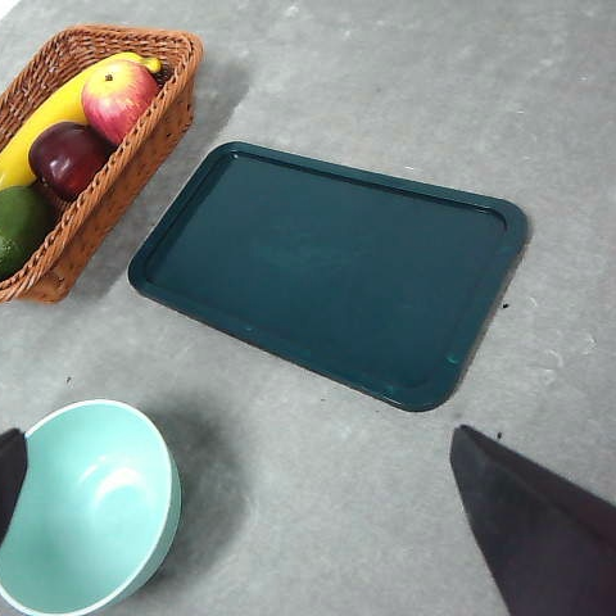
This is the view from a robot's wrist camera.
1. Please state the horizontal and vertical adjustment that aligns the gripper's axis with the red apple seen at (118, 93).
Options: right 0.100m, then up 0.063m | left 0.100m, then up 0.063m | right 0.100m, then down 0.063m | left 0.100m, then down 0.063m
left 0.100m, then up 0.063m
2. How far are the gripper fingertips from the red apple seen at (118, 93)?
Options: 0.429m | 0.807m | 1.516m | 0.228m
0.429m
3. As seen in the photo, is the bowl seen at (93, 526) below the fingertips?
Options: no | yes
yes
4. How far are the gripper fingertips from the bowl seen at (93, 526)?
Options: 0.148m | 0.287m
0.287m
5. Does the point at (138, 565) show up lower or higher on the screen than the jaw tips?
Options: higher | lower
lower
